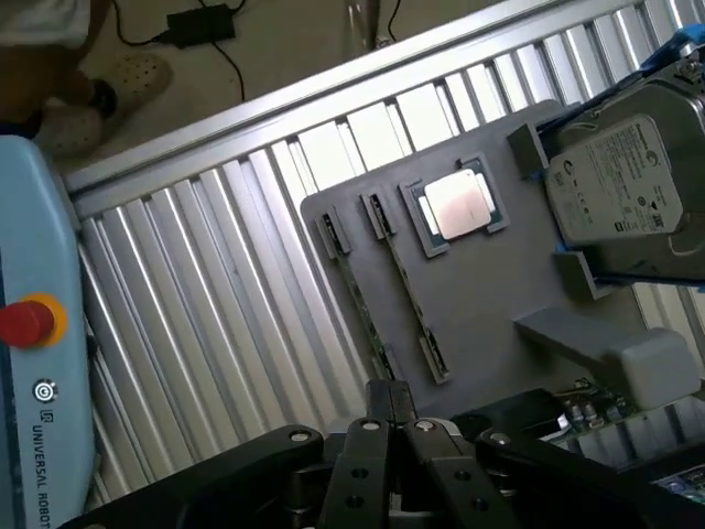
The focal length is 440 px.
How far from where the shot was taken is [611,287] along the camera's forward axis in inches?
11.18

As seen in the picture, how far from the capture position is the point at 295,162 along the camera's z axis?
327mm

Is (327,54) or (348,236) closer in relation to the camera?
(348,236)

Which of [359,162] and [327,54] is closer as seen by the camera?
[359,162]

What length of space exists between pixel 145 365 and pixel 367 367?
16.9cm

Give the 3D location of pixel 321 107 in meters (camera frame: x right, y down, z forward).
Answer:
(-0.023, -0.121, 0.323)

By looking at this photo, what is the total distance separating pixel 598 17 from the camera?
322 millimetres

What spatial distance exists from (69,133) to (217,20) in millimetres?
489

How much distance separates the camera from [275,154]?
12.75 inches

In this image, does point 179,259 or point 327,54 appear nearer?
point 179,259

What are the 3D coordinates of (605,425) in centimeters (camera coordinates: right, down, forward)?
(14.5, 9.0, 24.6)

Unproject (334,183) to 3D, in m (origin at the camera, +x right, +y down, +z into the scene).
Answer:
(-0.013, -0.064, 0.324)

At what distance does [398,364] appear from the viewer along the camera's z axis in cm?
32.4

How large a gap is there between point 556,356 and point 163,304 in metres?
0.299

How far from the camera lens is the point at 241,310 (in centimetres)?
32.8

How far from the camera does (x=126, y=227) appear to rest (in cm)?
32.6

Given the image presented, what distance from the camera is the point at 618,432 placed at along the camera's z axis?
0.330m

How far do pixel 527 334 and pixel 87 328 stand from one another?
327 mm

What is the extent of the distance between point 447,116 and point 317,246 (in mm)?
138

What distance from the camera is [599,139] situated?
0.771ft

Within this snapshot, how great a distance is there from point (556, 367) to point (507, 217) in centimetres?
12.0
